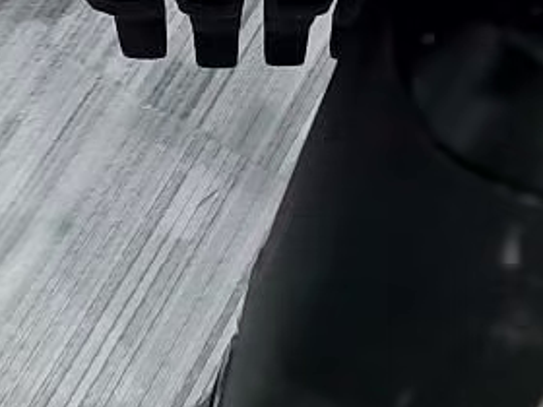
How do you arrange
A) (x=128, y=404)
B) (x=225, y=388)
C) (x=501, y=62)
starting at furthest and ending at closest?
(x=128, y=404)
(x=225, y=388)
(x=501, y=62)

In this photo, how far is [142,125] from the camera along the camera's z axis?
622 mm

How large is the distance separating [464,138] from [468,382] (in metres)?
0.029

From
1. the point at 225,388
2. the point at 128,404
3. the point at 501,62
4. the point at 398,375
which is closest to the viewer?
the point at 501,62

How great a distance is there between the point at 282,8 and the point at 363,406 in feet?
0.279

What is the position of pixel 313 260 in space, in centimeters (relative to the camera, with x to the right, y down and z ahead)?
(0.5, 0.6, 6.5)

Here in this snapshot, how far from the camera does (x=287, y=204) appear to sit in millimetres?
70

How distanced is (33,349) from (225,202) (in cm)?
23.4

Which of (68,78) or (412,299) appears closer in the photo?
(412,299)

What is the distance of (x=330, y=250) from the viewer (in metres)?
0.063

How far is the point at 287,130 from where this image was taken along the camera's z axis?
639 mm

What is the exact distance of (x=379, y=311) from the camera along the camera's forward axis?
63 millimetres

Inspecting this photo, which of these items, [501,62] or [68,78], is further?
[68,78]

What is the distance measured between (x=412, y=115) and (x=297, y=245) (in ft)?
0.071

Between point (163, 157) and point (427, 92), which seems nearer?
point (427, 92)

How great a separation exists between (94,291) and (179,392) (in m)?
0.129

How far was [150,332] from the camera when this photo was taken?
600 mm

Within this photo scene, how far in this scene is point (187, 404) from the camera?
599 millimetres

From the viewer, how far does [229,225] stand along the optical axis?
62.0cm

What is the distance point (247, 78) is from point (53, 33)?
0.716 feet

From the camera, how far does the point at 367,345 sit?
0.217 ft

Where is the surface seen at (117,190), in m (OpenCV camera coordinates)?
(-0.160, -0.013, 0.610)

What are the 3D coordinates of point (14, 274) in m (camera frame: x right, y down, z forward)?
(-0.254, 0.069, 0.591)
